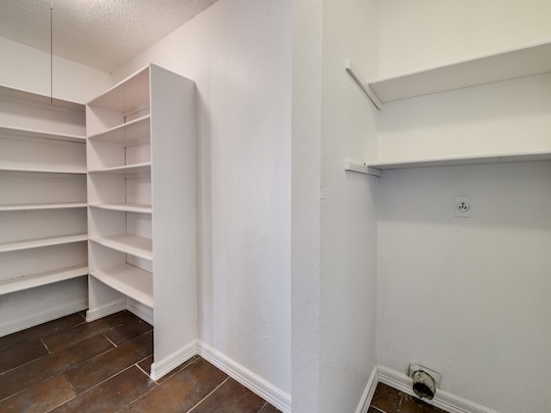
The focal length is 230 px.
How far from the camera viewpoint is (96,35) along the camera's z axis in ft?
6.92

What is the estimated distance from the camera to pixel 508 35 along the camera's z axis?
1083 millimetres

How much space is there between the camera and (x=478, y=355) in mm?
1214

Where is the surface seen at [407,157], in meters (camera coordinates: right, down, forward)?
(0.81, -0.30, 1.38)

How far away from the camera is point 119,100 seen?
225 cm

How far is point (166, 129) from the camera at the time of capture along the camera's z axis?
1702 millimetres

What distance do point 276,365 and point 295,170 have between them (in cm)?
125

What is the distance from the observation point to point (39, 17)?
1932 mm

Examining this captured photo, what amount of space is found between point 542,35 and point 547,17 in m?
0.07

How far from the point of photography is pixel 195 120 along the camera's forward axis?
73.3 inches

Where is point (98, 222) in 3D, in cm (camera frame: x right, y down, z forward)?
(-177, 16, 250)

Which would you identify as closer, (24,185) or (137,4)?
(137,4)

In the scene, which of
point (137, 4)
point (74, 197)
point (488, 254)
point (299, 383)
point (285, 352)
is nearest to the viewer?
point (299, 383)

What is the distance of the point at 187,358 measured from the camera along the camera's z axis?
6.10 ft

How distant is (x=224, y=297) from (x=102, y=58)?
2654 mm

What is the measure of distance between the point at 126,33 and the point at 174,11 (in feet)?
1.86

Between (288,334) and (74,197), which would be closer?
(288,334)

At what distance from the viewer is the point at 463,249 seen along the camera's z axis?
1243 millimetres

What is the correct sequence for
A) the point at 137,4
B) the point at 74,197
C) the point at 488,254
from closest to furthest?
the point at 488,254 < the point at 137,4 < the point at 74,197

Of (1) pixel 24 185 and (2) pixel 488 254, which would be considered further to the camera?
(1) pixel 24 185

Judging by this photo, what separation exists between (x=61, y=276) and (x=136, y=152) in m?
1.37

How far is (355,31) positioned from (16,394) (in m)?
2.94

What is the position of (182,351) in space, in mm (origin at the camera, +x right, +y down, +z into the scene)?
(-699, 1108, 1835)
